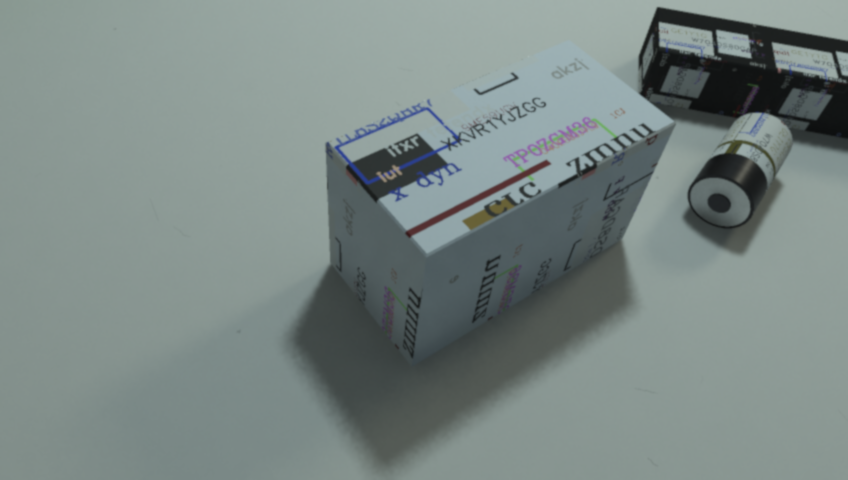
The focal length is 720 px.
range the box at (487, 193) to the battery at (740, 170): 6.2 inches
the box at (487, 193) camera distance: 10.6 inches
camera depth of the battery at (740, 170): 13.9 inches
viewer distance to the spot at pixel (593, 218): 12.6 inches
